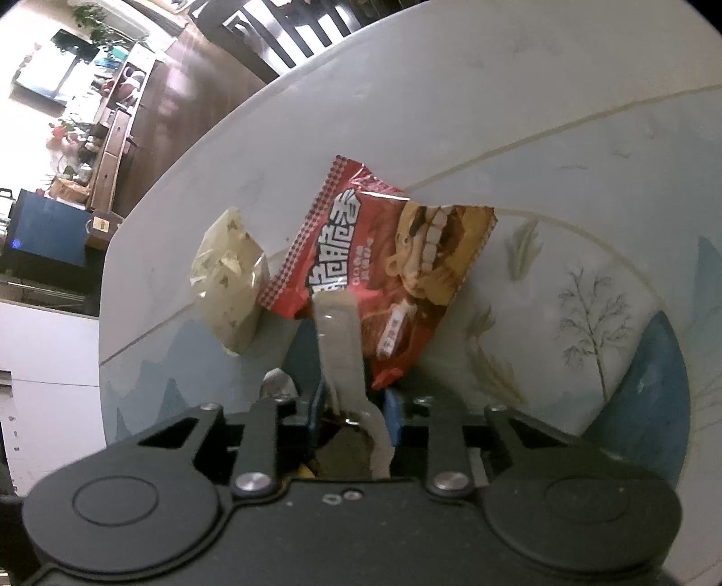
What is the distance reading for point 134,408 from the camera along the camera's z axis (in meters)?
0.291

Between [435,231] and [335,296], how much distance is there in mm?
51

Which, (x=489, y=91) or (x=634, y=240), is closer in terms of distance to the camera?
(x=634, y=240)

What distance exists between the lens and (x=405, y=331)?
0.140 m

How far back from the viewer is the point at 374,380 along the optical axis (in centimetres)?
13.2

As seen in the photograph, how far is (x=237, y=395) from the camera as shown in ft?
0.732

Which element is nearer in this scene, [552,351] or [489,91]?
[552,351]

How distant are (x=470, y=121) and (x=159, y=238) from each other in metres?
0.310

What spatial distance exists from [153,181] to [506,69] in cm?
240.5

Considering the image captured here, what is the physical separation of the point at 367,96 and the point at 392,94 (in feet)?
0.067

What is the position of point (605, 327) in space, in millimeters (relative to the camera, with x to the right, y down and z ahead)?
(120, 9, 129)

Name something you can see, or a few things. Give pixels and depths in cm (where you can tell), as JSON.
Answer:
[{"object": "red snack bag", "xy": [388, 265], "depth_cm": 14.7}, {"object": "clear pouch", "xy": [341, 347]}]

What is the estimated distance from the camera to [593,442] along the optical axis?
0.405ft

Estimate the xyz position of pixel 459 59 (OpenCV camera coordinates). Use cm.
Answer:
(7.3, -17.8, 18.2)

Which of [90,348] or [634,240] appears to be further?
[90,348]

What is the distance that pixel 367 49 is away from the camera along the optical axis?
220 millimetres

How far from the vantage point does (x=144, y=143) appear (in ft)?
7.197

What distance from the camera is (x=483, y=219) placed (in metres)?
0.141
